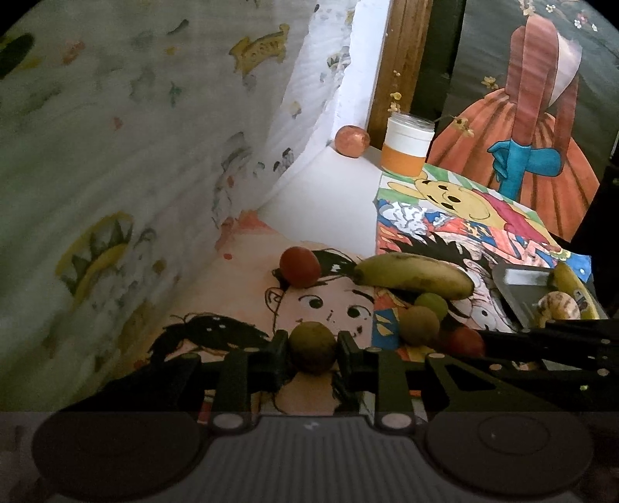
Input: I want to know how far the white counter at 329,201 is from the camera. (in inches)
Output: 13.4 inches.
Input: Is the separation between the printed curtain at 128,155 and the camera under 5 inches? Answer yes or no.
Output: Yes.
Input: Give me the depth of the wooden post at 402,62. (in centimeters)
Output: 42.8 centimeters.
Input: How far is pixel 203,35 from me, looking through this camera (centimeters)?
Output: 8.4 centimeters.
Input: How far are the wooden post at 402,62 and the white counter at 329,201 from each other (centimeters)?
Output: 36.2 centimeters.
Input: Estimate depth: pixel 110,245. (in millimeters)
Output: 84 millimeters.
